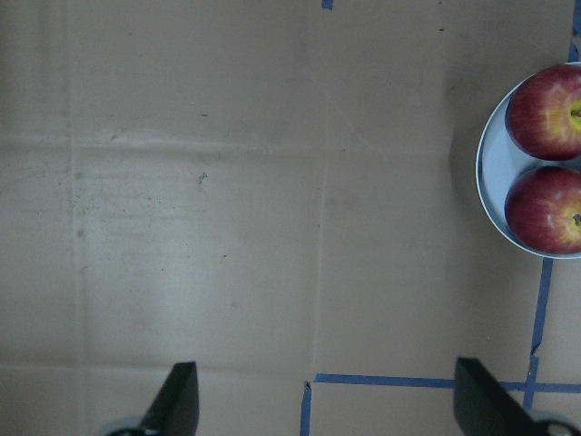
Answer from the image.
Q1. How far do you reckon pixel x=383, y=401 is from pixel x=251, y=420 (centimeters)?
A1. 14 centimeters.

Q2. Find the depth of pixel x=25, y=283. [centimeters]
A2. 44 centimeters.

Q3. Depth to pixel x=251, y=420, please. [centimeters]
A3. 45 centimeters.

